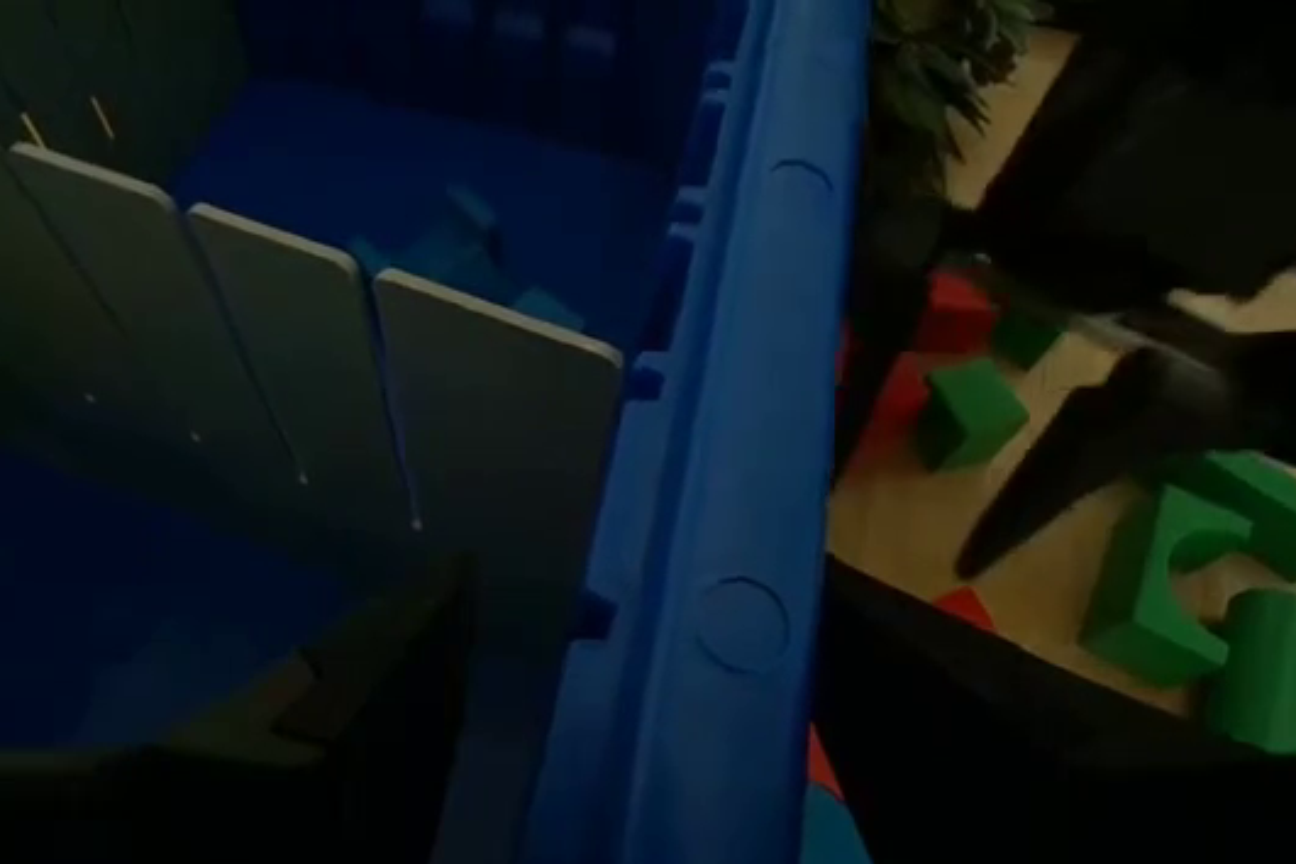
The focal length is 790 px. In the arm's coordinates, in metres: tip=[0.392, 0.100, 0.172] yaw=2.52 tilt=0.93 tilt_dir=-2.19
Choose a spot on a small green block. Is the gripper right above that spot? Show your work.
Small green block: at (977, 416)
Where the gripper would land: (640, 584)
Offset right in the picture ≈ 0.141 m
Offset up in the picture ≈ 0.127 m
Picture right, in the arm's axes = (cos(yaw), sin(yaw)) = (cos(2.52), sin(2.52)) = (-0.813, 0.582)
Picture up, in the arm's axes = (-sin(yaw), cos(yaw)) = (-0.582, -0.813)
Move = offset right · picture right + offset up · picture up = 0.141 · (-0.813, 0.582) + 0.127 · (-0.582, -0.813) = (-0.189, -0.021) m
Target = tip + move = (0.392, 0.100) + (-0.189, -0.021) = (0.203, 0.079) m
Length of the move = √((-0.189)² + (-0.021)²) = 0.190 m
Lined up (within 0.02 m)? 0.190 ≥ 0.02, so no
